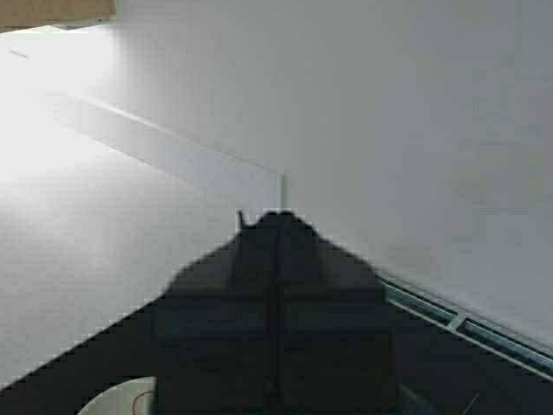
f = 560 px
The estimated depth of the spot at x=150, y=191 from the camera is 1094 millimeters.
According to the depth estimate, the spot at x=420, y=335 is 728 millimeters from the camera.
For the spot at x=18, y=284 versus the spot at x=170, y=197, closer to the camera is the spot at x=18, y=284.
